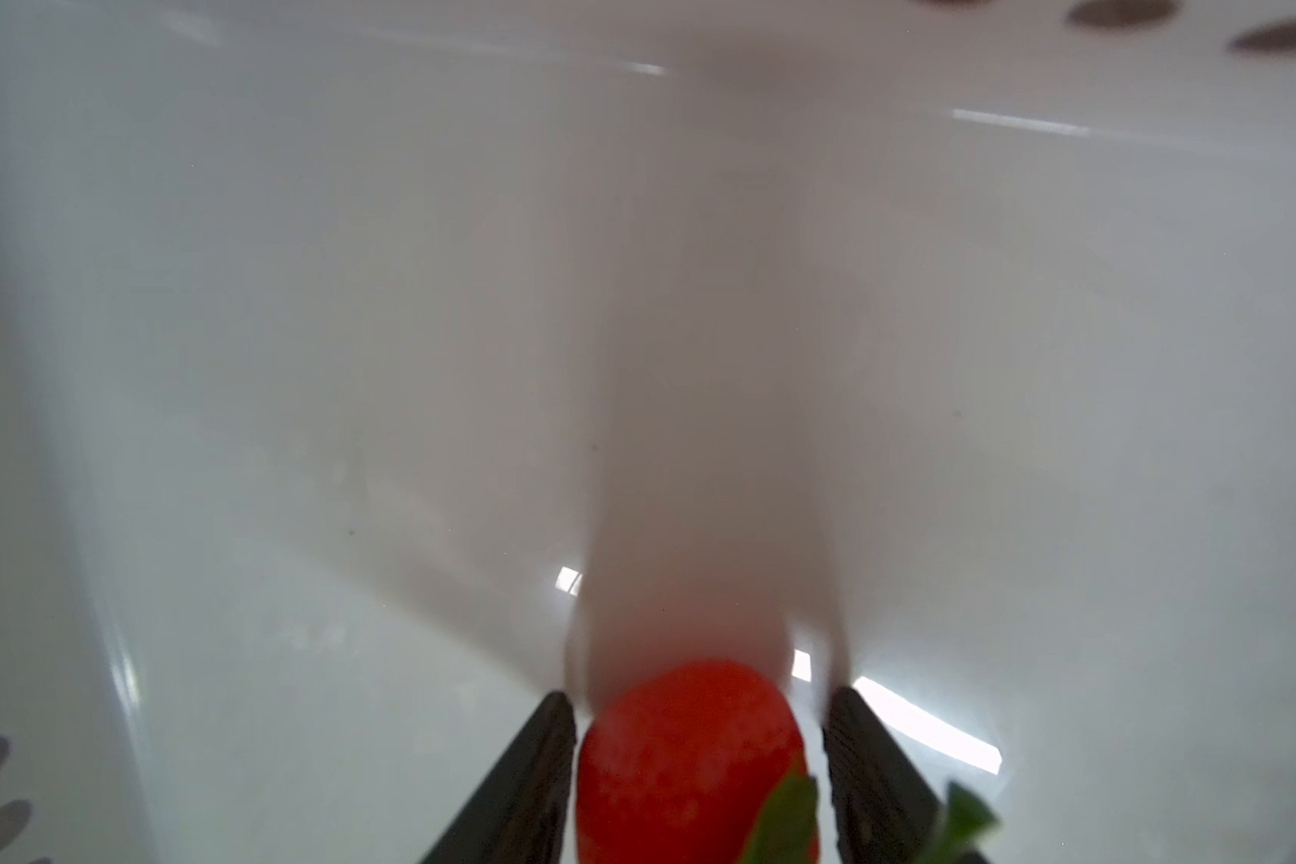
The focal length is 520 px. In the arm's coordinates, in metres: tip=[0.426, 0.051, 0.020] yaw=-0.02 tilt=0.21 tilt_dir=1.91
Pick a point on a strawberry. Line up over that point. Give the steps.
Strawberry: at (683, 770)
Where the gripper would land: (704, 718)
Offset right in the image ≈ -0.002 m
Offset up in the image ≈ 0.008 m (measured in the arm's xy plane; from this camera angle, the point appears below the landing spot)
Image right, in the arm's axes = (cos(yaw), sin(yaw)) = (cos(-0.02), sin(-0.02)) = (1.000, -0.020)
Image up, in the arm's axes = (-sin(yaw), cos(yaw)) = (0.020, 1.000)
Move = offset right * image right + offset up * image up = -0.002 * (1.000, -0.020) + 0.008 * (0.020, 1.000) = (-0.002, 0.008) m
New position = tip + move = (0.426, 0.051) + (-0.002, 0.008) = (0.424, 0.059) m
Length of the move = sqrt((-0.002)^2 + 0.008^2) = 0.008 m
Lined up before moving (within 0.02 m)? 0.008 < 0.02, so yes
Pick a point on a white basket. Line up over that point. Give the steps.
White basket: at (301, 374)
Where the gripper would land: (704, 718)
Offset right in the image ≈ -0.066 m
Offset up in the image ≈ 0.060 m
Image right, in the arm's axes = (cos(yaw), sin(yaw)) = (cos(-0.02), sin(-0.02)) = (1.000, -0.020)
Image up, in the arm's axes = (-sin(yaw), cos(yaw)) = (0.020, 1.000)
Move = offset right * image right + offset up * image up = -0.066 * (1.000, -0.020) + 0.060 * (0.020, 1.000) = (-0.065, 0.061) m
New position = tip + move = (0.426, 0.051) + (-0.065, 0.061) = (0.361, 0.112) m
Length of the move = sqrt((-0.065)^2 + 0.061^2) = 0.089 m
Lined up before moving (within 0.02 m)? 0.089 >= 0.02, so no
